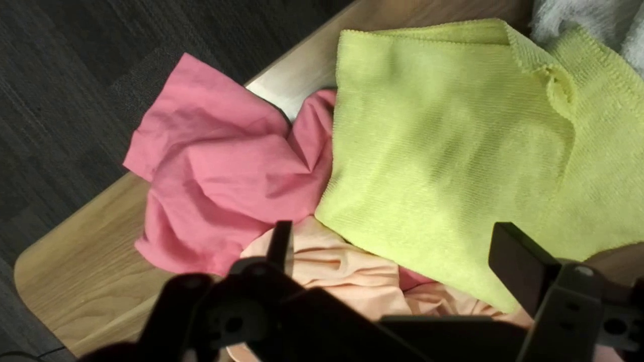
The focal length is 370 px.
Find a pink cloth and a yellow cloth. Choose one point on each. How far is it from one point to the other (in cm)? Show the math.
Pink cloth: at (235, 169), depth ≈ 26.0 cm
Yellow cloth: at (488, 128), depth ≈ 23.8 cm
Difference in the image plane ≈ 17.0 cm
Depth difference = 26.0 - 23.8 = 2.2 cm
Distance = √(difference in the image plane² + depth difference²) = √(17.0² + 2.2²) = 17.1 cm
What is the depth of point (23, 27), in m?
1.049
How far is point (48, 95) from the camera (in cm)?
110.8
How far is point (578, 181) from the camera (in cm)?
23.4
